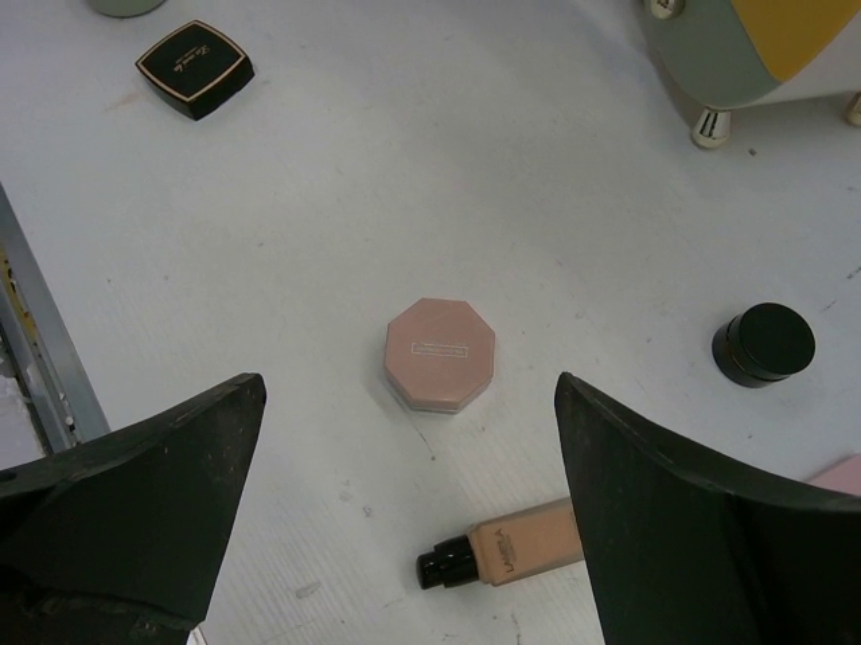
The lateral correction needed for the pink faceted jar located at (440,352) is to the right.
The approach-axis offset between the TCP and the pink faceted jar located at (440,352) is 10.1 centimeters.
